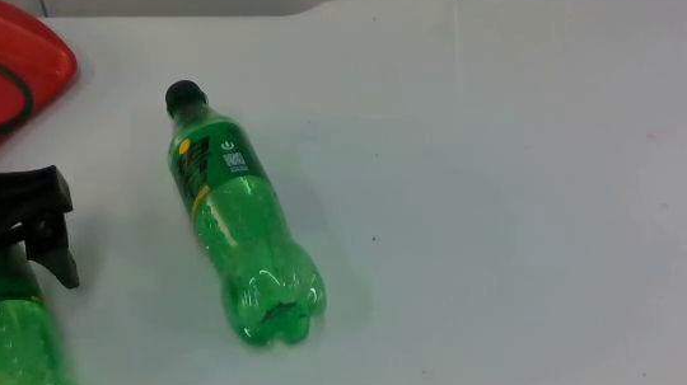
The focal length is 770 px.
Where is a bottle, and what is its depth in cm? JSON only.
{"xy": [272, 281], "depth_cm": 44.9}
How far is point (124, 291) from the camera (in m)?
0.51
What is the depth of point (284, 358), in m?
0.47
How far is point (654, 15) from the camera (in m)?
0.68
